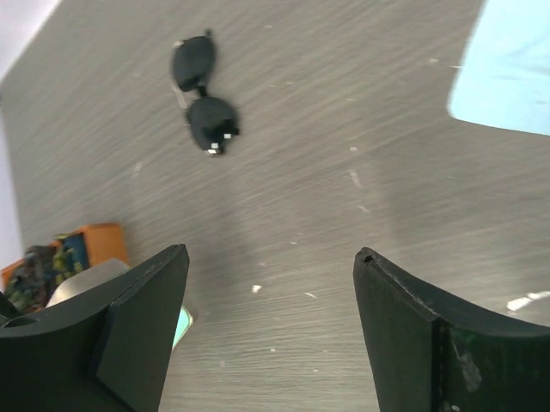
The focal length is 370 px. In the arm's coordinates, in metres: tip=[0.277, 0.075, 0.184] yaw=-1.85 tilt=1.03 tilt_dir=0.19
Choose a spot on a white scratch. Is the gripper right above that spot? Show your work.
White scratch: at (521, 302)
Where the gripper would land: (404, 233)
Gap right in the picture ≈ 0.077 m
Gap up in the picture ≈ -0.043 m
Picture right, in the arm's axes = (cos(yaw), sin(yaw)) = (cos(-1.85), sin(-1.85)) = (-0.276, -0.961)
Picture up, in the arm's axes = (-sin(yaw), cos(yaw)) = (0.961, -0.276)
Move = gap right × picture right + gap up × picture up = 0.077 × (-0.276, -0.961) + (-0.043) × (0.961, -0.276) = (-0.063, -0.062) m
New position = tip + move = (0.277, 0.075) + (-0.063, -0.062) = (0.214, 0.013) m
Length of the move = √((-0.063)² + (-0.062)²) = 0.088 m
Lined up (within 0.02 m)? 0.088 ≥ 0.02, so no
